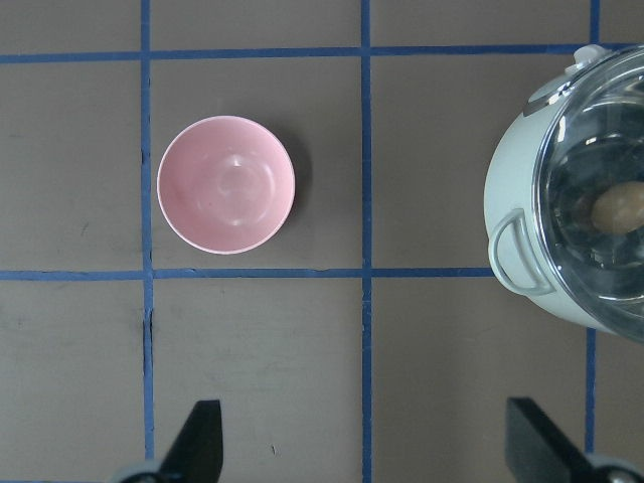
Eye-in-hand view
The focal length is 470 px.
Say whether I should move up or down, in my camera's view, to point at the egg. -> up
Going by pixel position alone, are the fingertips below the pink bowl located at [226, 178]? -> yes
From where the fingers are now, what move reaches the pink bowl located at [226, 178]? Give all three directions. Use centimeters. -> left: 11.8, up: 9.0, forward: 35.1
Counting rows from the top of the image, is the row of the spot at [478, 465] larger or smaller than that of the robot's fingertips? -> larger
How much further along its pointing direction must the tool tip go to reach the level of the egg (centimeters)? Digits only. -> 28.8
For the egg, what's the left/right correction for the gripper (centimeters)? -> right: 26.6
